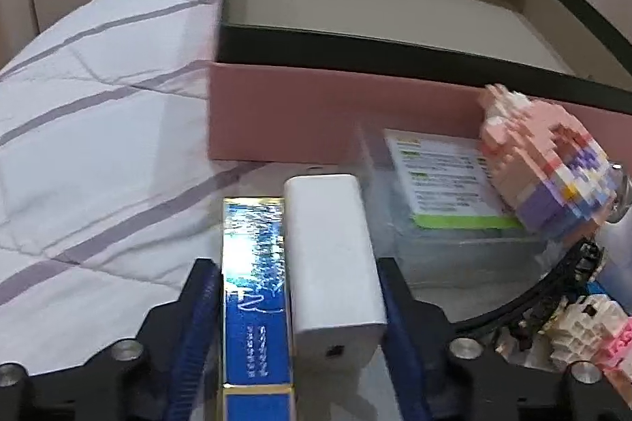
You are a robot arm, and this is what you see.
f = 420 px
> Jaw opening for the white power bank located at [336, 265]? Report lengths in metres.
About 0.023 metres, judging by the image.
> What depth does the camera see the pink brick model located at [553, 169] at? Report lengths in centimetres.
11.2 centimetres, roughly.
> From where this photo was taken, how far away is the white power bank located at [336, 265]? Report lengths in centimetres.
10.6 centimetres.
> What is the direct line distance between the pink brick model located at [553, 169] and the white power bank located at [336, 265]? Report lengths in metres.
Roughly 0.074 metres.
